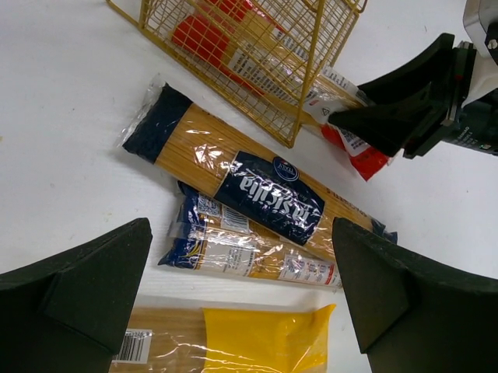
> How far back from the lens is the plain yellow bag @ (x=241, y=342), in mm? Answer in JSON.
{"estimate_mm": 271}
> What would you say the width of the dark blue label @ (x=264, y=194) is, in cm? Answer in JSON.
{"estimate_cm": 7}
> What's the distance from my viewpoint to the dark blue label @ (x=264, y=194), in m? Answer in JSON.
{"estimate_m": 0.29}
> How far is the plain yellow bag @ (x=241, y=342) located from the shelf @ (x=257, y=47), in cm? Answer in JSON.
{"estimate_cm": 28}
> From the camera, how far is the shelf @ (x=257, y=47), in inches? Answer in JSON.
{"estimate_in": 12}
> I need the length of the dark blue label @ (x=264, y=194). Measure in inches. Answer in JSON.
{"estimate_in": 4}
